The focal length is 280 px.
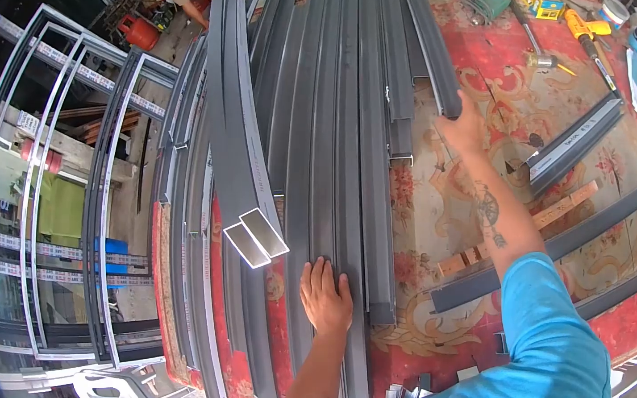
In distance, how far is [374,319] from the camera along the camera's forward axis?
50.1 centimetres

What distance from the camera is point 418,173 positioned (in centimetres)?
53.2

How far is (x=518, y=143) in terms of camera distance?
1.537 feet

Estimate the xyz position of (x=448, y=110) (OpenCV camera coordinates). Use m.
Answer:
(0.252, -0.181, 0.485)

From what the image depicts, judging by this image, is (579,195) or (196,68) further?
(196,68)

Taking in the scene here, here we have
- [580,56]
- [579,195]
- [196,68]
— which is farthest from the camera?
[196,68]

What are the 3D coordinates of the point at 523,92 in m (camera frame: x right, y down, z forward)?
(0.468, -0.263, 0.479)

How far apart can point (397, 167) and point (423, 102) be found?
0.553 ft

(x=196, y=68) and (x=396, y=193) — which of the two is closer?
(x=396, y=193)

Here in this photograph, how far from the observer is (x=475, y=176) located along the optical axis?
399 millimetres

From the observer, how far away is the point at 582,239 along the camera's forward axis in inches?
14.52

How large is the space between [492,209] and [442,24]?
1.803ft

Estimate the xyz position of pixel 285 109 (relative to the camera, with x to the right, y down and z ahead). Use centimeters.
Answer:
(-8.4, -21.1, 63.0)

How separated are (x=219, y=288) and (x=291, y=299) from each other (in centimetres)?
21.7

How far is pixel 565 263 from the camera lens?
15.08 inches

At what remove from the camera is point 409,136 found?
0.53 metres

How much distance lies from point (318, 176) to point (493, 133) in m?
0.39

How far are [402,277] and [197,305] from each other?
0.49 m

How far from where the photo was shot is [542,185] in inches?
16.78

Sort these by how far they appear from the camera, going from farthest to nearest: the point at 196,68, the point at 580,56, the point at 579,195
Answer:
1. the point at 196,68
2. the point at 580,56
3. the point at 579,195

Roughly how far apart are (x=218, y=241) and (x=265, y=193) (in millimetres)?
235

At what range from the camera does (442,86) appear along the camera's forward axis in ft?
1.65
